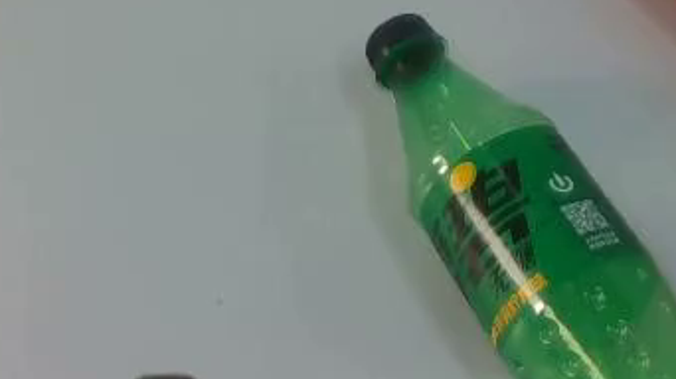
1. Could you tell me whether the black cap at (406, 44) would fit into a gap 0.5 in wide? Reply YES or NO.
NO
